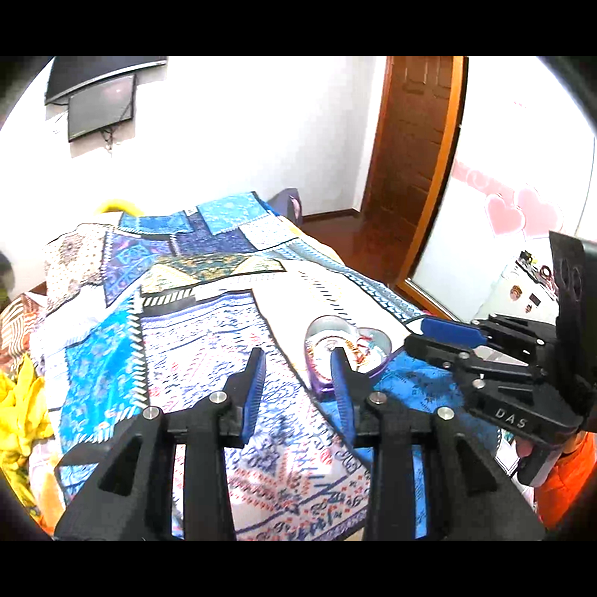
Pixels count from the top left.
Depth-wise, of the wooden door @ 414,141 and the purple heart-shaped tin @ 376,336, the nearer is the purple heart-shaped tin.
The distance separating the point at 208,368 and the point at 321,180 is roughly 1.85 meters.
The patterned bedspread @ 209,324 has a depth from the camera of 0.28 meters.
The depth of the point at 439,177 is 0.85 meters.
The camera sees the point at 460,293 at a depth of 1.01 meters.
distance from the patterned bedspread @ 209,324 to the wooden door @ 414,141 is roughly 1.94 meters
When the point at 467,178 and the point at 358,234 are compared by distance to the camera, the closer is the point at 467,178.
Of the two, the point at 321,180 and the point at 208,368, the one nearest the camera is the point at 208,368.
